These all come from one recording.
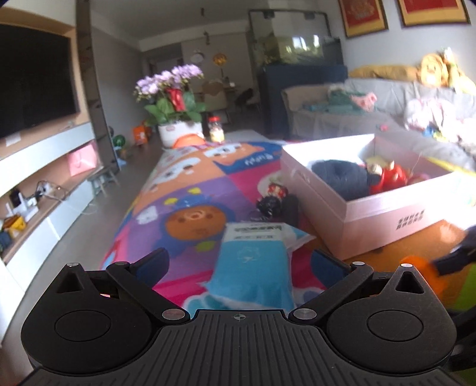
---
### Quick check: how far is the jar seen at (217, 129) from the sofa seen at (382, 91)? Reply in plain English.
The distance from the jar seen at (217, 129) to the sofa seen at (382, 91) is 1384 mm.

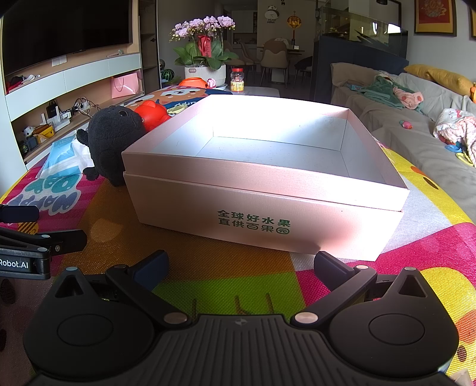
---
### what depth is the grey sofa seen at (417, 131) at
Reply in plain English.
The grey sofa seen at (417, 131) lies at roughly 742 mm from the camera.

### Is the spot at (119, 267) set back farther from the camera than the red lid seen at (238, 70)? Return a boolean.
false

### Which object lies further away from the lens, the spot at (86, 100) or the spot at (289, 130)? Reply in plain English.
Depth comparison of the spot at (86, 100) and the spot at (289, 130): the farther is the spot at (86, 100).

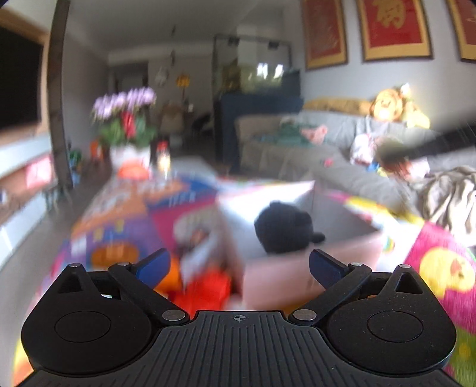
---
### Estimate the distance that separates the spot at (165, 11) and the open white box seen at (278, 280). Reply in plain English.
A string stretched from the spot at (165, 11) to the open white box seen at (278, 280) would measure 4271 mm.

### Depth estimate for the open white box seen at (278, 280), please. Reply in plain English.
The distance from the camera to the open white box seen at (278, 280) is 217 mm.

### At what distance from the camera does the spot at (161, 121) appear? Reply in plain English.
The estimated depth of the spot at (161, 121) from the camera is 3696 mm.

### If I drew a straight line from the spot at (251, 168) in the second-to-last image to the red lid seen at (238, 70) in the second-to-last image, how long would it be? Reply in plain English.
A string stretched from the spot at (251, 168) in the second-to-last image to the red lid seen at (238, 70) in the second-to-last image would measure 1261 mm.

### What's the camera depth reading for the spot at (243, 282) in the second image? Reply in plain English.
The distance between the lens and the spot at (243, 282) in the second image is 142 mm.

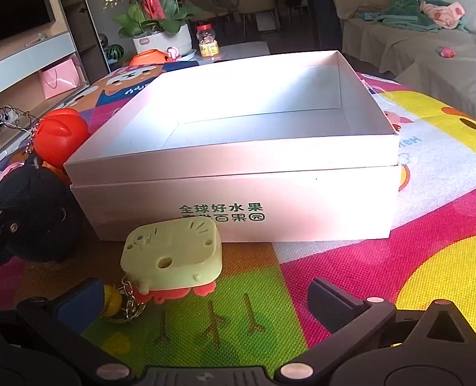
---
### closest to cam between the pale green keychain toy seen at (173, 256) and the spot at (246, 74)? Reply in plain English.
Between the pale green keychain toy seen at (173, 256) and the spot at (246, 74), the one that comes first in depth is the pale green keychain toy seen at (173, 256).

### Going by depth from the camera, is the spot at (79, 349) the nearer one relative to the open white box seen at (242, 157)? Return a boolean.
true

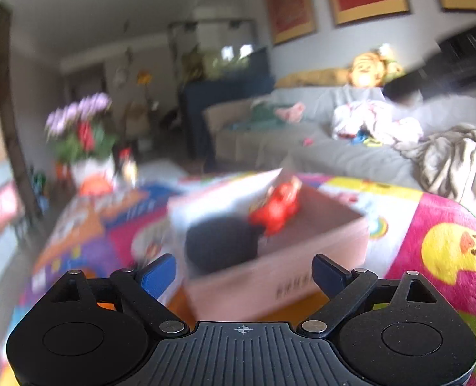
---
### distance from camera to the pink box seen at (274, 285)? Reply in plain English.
From the lens, the pink box seen at (274, 285) is about 205 mm away.

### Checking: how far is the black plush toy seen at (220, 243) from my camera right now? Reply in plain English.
The camera sees the black plush toy seen at (220, 243) at a depth of 253 mm.

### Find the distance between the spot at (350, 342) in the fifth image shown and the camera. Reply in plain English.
Looking through the camera, the spot at (350, 342) in the fifth image shown is about 50 mm away.

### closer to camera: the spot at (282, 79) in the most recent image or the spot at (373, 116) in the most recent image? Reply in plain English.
Between the spot at (282, 79) in the most recent image and the spot at (373, 116) in the most recent image, the one more in the foreground is the spot at (373, 116) in the most recent image.

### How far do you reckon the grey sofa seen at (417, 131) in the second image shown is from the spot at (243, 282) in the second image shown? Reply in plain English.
A straight line from the grey sofa seen at (417, 131) in the second image shown to the spot at (243, 282) in the second image shown would be 1071 mm long.

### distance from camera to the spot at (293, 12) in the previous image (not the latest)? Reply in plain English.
The camera sees the spot at (293, 12) in the previous image (not the latest) at a depth of 3817 mm.

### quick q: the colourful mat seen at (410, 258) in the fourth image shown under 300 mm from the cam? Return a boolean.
true

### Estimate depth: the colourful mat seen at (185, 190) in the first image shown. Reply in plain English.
The colourful mat seen at (185, 190) in the first image shown has a depth from the camera of 377 mm.

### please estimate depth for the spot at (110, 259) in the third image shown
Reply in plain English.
The spot at (110, 259) in the third image shown lies at roughly 294 mm from the camera.

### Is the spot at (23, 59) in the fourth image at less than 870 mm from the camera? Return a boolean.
false

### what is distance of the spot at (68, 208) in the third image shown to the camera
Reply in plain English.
Measured from the camera, the spot at (68, 208) in the third image shown is 1679 mm away.

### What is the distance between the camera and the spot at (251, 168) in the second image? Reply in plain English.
The spot at (251, 168) in the second image appears at a camera distance of 123 mm.

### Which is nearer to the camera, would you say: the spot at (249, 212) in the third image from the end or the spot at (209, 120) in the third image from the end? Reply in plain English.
Of the two, the spot at (249, 212) in the third image from the end and the spot at (209, 120) in the third image from the end, the one nearest the camera is the spot at (249, 212) in the third image from the end.

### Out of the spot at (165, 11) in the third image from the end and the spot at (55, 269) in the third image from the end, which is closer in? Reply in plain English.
Out of the spot at (165, 11) in the third image from the end and the spot at (55, 269) in the third image from the end, closest to the camera is the spot at (55, 269) in the third image from the end.

